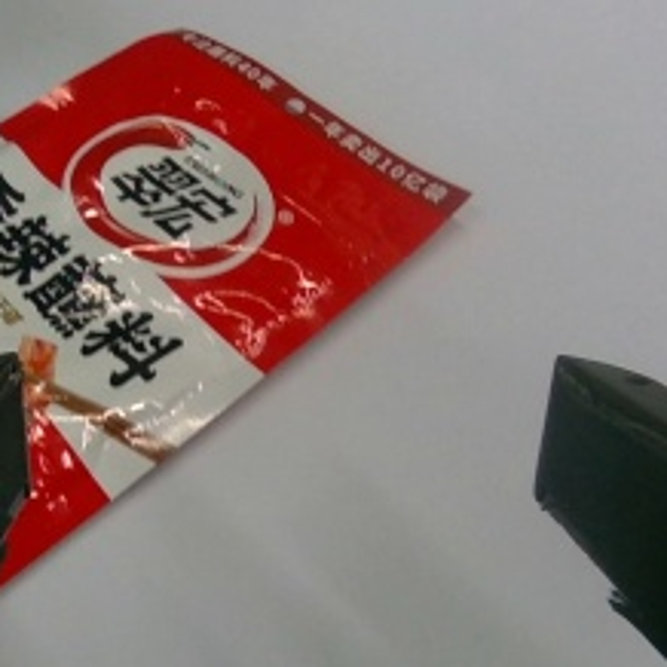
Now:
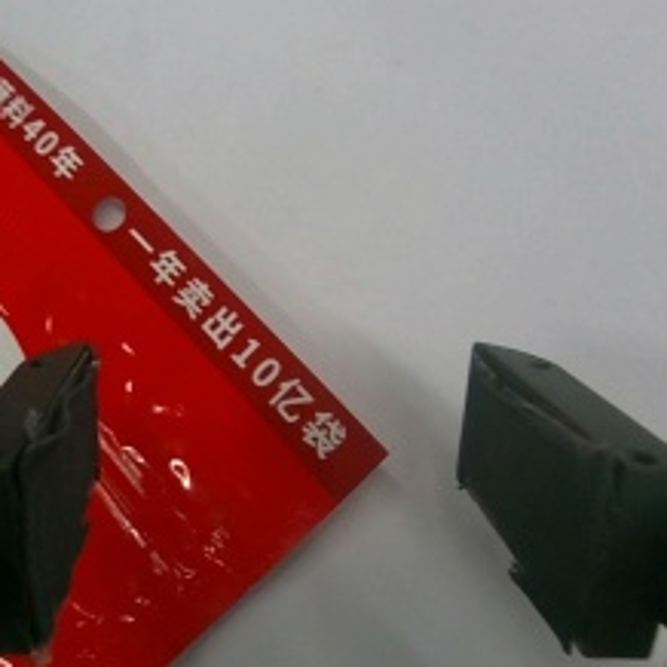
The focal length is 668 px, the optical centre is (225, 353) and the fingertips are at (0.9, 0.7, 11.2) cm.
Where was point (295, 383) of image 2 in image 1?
[415, 174]
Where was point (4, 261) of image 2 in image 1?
[230, 123]
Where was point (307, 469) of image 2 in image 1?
[427, 207]
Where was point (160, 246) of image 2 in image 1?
[328, 119]
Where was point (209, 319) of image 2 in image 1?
[361, 151]
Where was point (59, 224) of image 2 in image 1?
[265, 109]
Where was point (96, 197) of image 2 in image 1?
[286, 98]
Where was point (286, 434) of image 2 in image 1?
[413, 195]
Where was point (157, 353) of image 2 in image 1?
[333, 164]
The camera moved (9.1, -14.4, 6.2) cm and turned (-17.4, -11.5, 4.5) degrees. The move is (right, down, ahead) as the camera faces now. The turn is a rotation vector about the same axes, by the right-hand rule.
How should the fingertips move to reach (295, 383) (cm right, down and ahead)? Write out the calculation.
In image 1: (415, 174)
Lens distortion: small
Without the rotation = (415, 174) rotated by (17.4, 11.5, -4.5) degrees = (588, -126)
Parallax in y = -126 − 383 = -509 px
Pixels from centre = -126 − 353 = -479 px
Depth = (focal length × move down − pixels from centre × move ahead) / parallax = (668 × (-14.4) − (-479) × 6.2) / (-509) = (-9619.2 − (-2969.8)) / (-509) = -6649.4 / (-509) = 13.1 cm
Right of the camera = (x − centre x) × depth / focal length = (295 − 225) × 13.1 / 668 = 1.4 cm
Down from the camera = (y − centre y) × depth / focal length = (383 − 353) × 13.1 / 668 = 0.6 cm
Offset = (right, down, depth) − fingertips = (1.4, 0.6, 13.1) − (0.9, 0.7, 11.2) = (0.5, -0.1, 1.9) cm
Between the fingers? no
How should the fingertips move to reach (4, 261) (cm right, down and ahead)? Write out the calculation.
In image 1: (230, 123)
Lens distortion: small
Without the rotation = (230, 123) rotated by (17.4, 11.5, -4.5) degrees = (349, -154)
Parallax in y = -154 − 261 = -415 px
Pixels from centre = -154 − 353 = -507 px
Depth = (focal length × move down − pixels from centre × move ahead) / parallax = (668 × (-14.4) − (-507) × 6.2) / (-415) = (-9619.2 − (-3143.4)) / (-415) = -6475.8 / (-415) = 15.6 cm
Right of the camera = (x − centre x) × depth / focal length = (4 − 225) × 15.6 / 668 = -5.2 cm
Down from the camera = (y − centre y) × depth / focal length = (261 − 353) × 15.6 / 668 = -2.1 cm
Offset = (right, down, depth) − fingertips = (-5.2, -2.1, 15.6) − (0.9, 0.7, 11.2) = (-6.1, -2.8, 4.4) cm
Between the fingers? no
